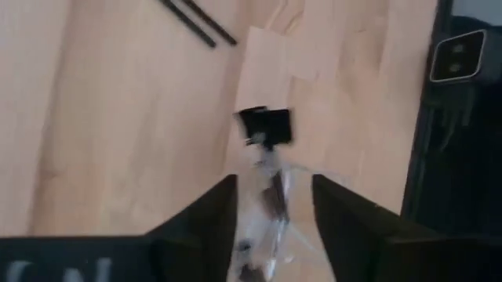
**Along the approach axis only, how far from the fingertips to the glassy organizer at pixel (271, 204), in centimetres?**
10.3 centimetres

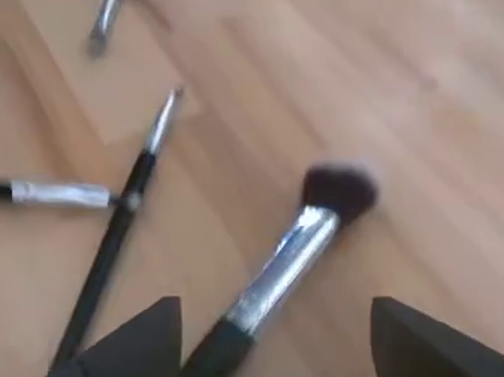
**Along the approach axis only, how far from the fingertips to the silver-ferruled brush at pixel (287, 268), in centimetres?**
3.5 centimetres

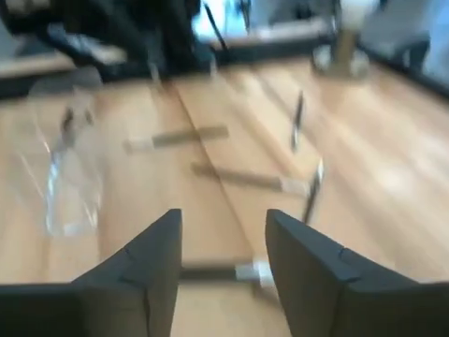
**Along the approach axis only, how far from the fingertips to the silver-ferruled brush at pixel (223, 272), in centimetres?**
12.0 centimetres

